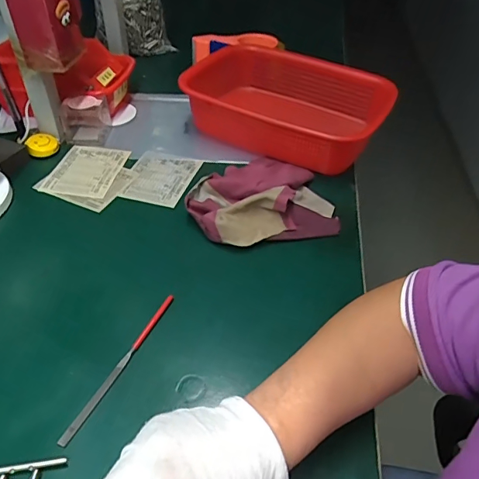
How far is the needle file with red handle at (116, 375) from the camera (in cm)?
38.6
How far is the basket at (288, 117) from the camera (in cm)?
67.0
